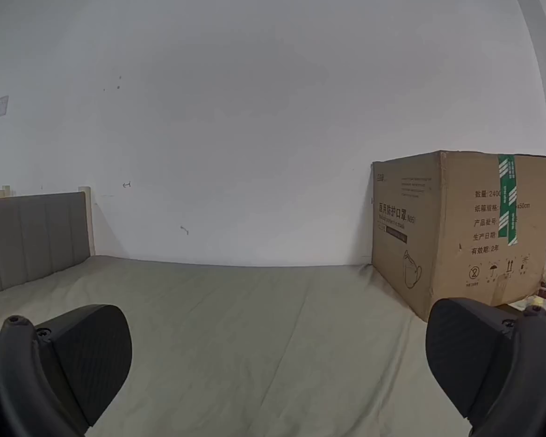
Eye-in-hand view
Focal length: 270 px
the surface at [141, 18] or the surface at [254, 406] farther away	surface at [141, 18]
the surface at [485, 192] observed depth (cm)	60.3
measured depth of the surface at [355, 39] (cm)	110.1
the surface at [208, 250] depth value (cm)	130.1
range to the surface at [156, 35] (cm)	114.0
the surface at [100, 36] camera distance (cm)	114.5
